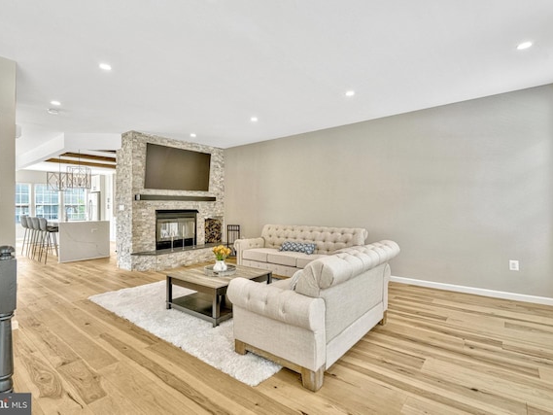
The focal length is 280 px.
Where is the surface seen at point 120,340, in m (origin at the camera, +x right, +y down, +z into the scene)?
(-1.49, 1.27, 2.69)

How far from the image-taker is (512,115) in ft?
12.5

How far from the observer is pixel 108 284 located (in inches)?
181

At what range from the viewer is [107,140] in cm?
591

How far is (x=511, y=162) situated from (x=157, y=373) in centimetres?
475

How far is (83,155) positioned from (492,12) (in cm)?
840

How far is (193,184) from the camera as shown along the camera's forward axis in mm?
6684

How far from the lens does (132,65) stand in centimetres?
303

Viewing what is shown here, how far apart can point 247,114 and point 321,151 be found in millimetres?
1682

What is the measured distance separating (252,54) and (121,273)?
4.56m

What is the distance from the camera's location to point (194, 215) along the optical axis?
6802mm

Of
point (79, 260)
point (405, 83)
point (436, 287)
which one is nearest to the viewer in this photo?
point (405, 83)

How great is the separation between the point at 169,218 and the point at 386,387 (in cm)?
542

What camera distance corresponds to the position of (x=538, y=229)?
3.65 metres

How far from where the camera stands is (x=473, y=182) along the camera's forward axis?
405cm

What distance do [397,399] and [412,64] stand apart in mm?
3082

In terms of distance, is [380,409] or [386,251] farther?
[386,251]

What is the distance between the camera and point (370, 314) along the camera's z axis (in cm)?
272

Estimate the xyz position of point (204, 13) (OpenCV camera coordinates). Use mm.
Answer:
(-564, -1521, 2213)

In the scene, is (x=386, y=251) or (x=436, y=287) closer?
(x=386, y=251)

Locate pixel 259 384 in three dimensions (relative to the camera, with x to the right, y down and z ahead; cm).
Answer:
(-12, 126, 201)

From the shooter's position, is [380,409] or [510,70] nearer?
[380,409]

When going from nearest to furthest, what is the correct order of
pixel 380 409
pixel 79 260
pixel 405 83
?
1. pixel 380 409
2. pixel 405 83
3. pixel 79 260
